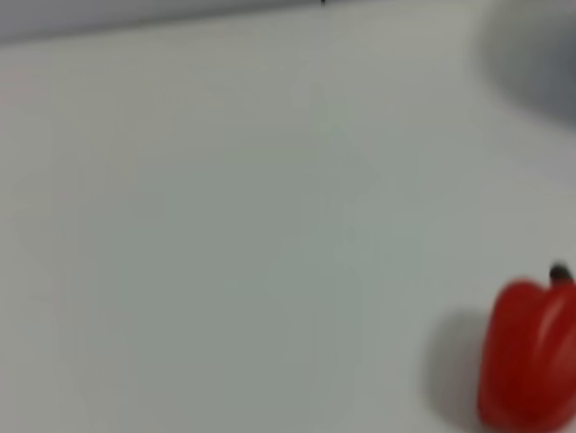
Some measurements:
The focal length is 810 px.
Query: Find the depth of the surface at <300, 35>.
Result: ~23.2 inches
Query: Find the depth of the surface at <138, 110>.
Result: ~21.1 inches
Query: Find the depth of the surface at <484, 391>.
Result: ~13.1 inches
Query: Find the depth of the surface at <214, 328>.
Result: ~15.8 inches
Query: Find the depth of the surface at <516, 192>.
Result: ~18.0 inches
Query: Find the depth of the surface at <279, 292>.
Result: ~16.4 inches
